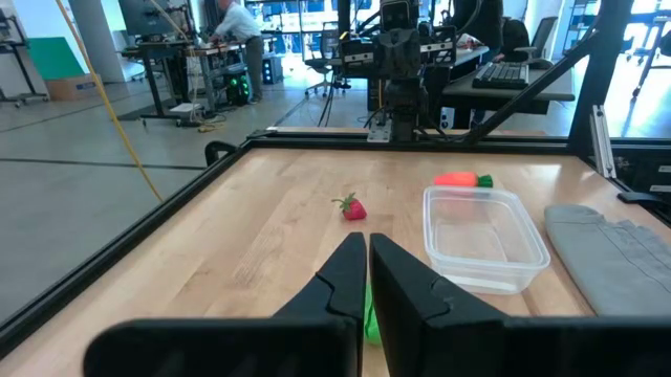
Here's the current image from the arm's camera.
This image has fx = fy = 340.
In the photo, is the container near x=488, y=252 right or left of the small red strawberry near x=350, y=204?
right

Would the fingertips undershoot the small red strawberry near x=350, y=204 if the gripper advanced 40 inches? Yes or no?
no

